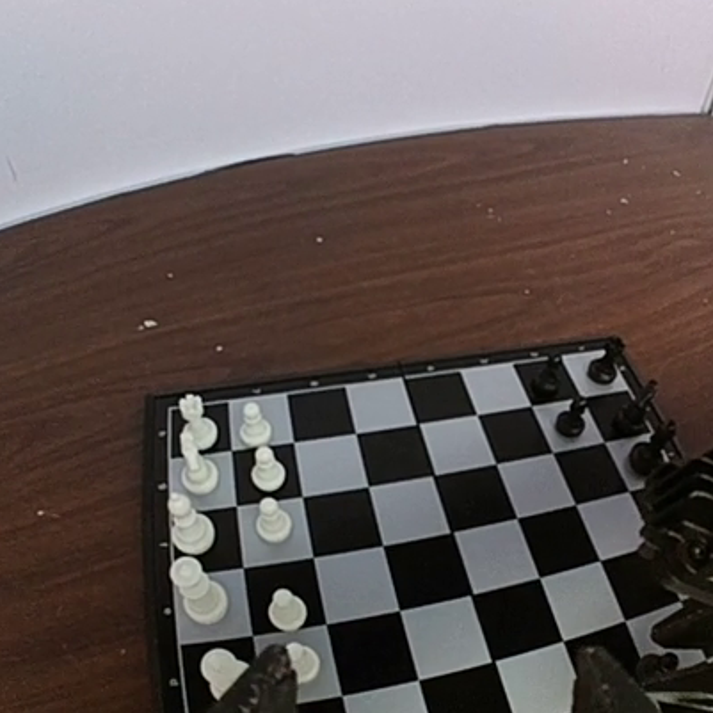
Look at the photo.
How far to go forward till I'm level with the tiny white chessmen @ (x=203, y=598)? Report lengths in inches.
I'd say 3.8 in.
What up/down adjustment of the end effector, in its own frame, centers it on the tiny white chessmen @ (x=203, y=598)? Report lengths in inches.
You'd move 3.5 in down.
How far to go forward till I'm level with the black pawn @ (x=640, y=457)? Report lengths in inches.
I'd say 7.4 in.
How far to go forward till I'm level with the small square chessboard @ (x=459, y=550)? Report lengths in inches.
I'd say 5.6 in.
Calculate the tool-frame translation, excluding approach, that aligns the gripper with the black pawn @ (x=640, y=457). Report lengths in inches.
Move 4.2 in right and 3.1 in down.
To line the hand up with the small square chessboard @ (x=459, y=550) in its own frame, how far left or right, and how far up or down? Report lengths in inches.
Shift 0.4 in right and 3.8 in down.
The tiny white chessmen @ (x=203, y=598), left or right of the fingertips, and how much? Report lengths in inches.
Just about 3.7 in left.
